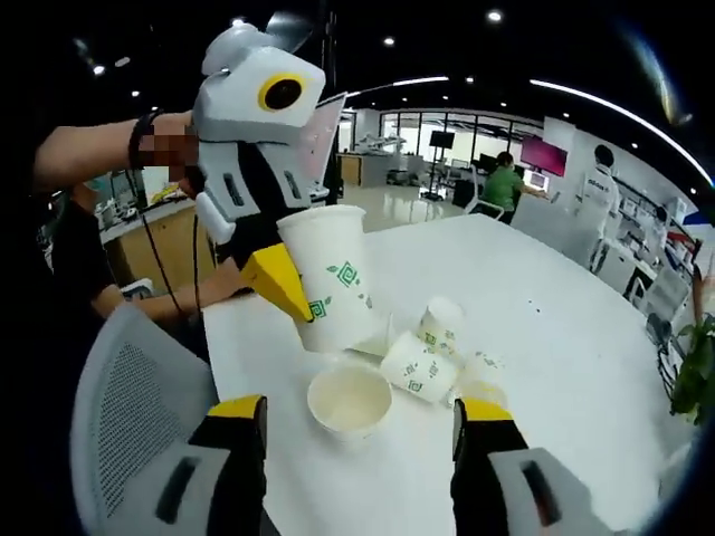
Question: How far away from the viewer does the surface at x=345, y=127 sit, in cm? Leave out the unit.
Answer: 492.1

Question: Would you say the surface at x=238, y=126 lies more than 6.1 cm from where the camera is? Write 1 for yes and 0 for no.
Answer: 1

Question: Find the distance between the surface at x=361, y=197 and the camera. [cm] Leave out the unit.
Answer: 375.6

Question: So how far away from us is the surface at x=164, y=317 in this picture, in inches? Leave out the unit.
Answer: 13.1

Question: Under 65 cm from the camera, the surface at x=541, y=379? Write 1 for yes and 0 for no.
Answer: 1

